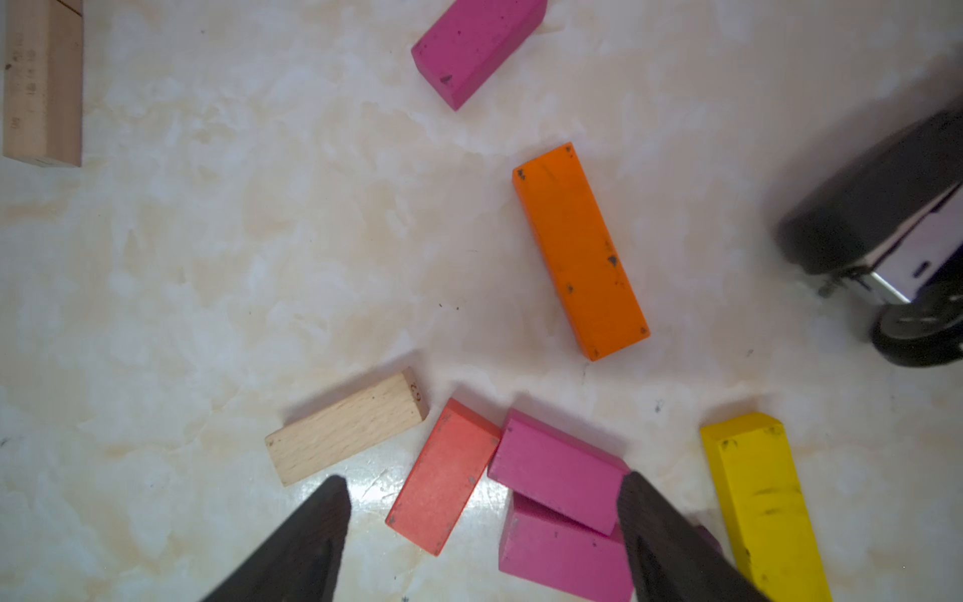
Toward the yellow block @ [747, 446], how far does the purple block @ [553, 553] need to go in each camera direction: left/right, up/down, forward/back? Use centimetres.
Answer: right: 8.3 centimetres; up: 4.9 centimetres; back: 0.7 centimetres
left or right: which way does the yellow block @ [747, 446] go to reach the orange block @ [583, 262]?
Answer: left
What horizontal direction, left or right, takes the yellow block @ [747, 446] to the plain block @ [546, 465] in this picture?
Answer: left
With respect to the orange block @ [583, 262], does the plain block @ [546, 465] appear down or up in the frame?
Answer: down
fingertips past the orange block @ [583, 262] after moving the gripper 11 centimetres forward? True or false?
Answer: true
